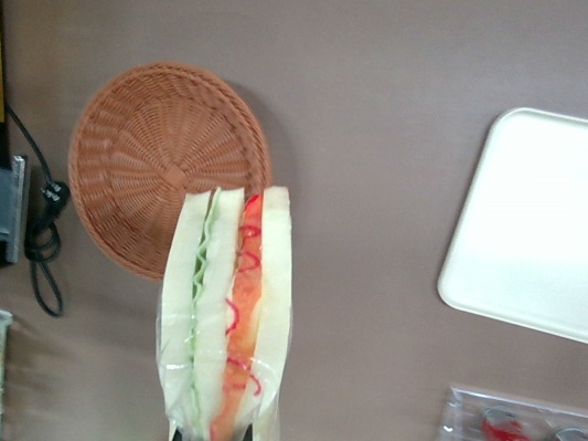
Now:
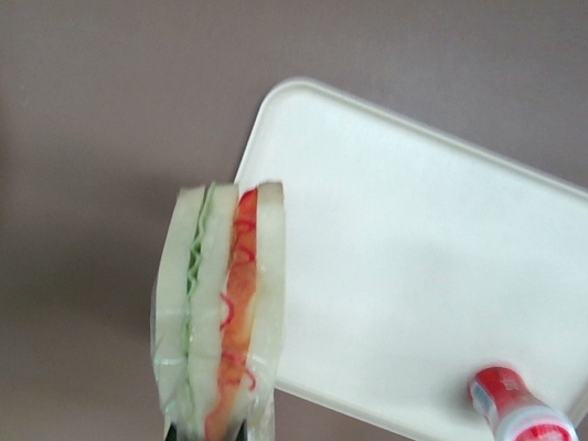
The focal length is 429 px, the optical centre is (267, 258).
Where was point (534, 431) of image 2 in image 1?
out of view
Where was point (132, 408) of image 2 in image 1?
[396, 354]
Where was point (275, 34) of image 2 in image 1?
[498, 82]
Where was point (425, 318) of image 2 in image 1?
out of view
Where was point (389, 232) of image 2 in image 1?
out of view
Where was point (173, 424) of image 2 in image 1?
on the gripper
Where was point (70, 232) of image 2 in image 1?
[352, 232]
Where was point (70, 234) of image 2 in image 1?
[352, 233]
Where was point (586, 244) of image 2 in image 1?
out of view
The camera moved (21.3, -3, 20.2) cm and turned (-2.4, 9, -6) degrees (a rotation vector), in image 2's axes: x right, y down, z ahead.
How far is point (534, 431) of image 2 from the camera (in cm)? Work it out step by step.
Match in image 1: out of view, so can't triangulate
Depth by eye ≈ 32.7 cm
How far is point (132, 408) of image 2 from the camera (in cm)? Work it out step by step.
Match in image 1: (396, 354)
Lens distortion: small
Without the rotation = (396, 354) rotated by (2.4, -9, 6) degrees = (315, 342)
Shift in x = 315 - 132 = 183 px
Pixels from centre = 315 - 267 = 48 px
Depth = (focal length × move right - pixels from centre × move ahead) / shift = (429 × 21.3 - 48 × 20.2) / 183 = (9137.7 - 969.6) / 183 = 8168.1 / 183 = 44.6 cm
